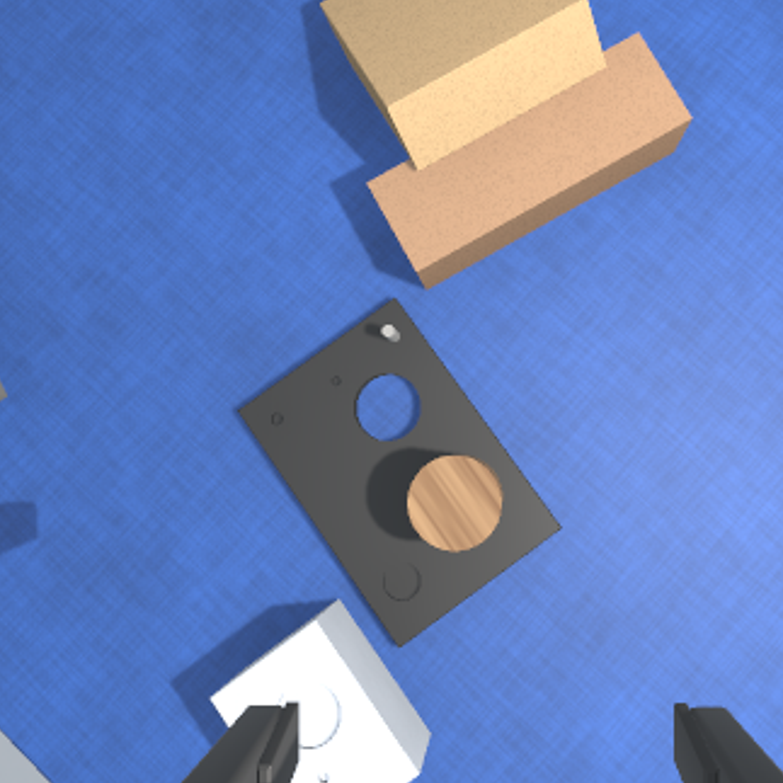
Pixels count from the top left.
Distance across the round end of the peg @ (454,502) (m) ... 0.038
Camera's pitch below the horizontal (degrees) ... 83
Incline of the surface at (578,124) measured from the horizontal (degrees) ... 0
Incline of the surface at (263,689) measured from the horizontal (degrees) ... 0
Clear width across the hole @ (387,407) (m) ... 0.031
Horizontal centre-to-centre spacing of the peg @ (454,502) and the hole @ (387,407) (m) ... 0.053
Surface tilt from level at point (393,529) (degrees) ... 0
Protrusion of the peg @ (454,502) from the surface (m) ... 0.052
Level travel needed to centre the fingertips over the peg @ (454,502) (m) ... 0.024
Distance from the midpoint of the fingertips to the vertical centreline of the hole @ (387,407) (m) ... 0.076
